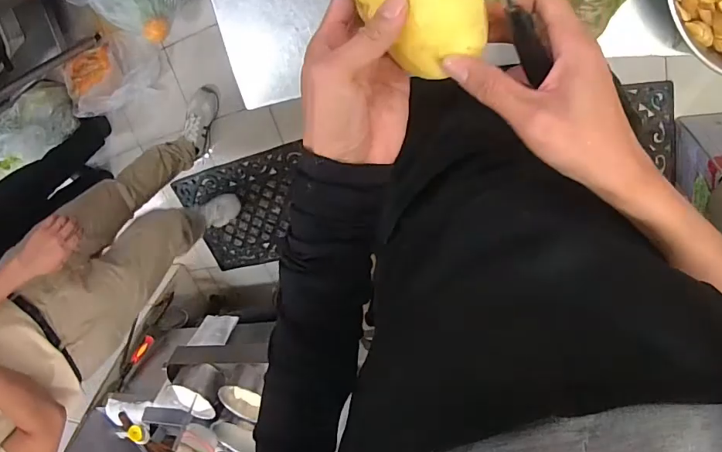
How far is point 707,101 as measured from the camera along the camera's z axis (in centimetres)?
111.1

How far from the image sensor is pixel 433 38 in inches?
10.96

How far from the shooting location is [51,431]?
2.376ft

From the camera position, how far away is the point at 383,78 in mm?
327

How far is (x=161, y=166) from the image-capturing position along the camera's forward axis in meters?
1.431

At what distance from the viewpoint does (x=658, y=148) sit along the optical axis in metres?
1.240

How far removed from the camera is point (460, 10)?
0.893 ft

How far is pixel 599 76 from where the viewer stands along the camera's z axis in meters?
0.248

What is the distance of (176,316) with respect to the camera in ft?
5.944

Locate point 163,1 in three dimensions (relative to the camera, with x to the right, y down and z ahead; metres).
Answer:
(-0.572, -0.631, 1.154)

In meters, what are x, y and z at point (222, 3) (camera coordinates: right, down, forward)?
(-0.155, -0.240, 0.461)
